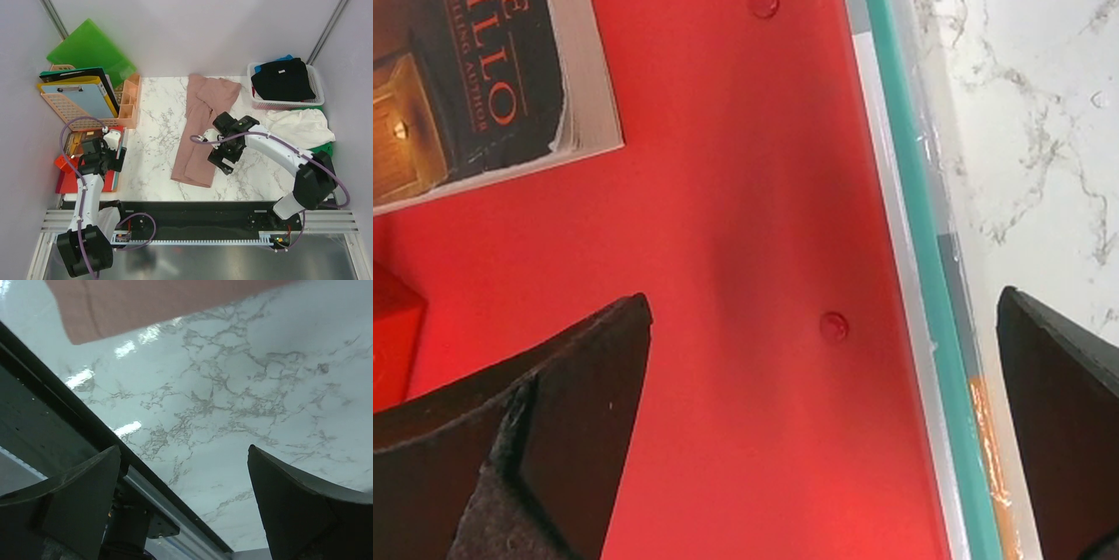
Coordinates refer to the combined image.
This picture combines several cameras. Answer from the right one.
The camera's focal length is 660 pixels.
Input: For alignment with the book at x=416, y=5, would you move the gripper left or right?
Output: left
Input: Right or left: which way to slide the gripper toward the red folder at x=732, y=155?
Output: left
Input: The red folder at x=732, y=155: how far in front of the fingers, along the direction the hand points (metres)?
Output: 0.050
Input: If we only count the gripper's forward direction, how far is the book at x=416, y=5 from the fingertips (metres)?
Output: 0.097
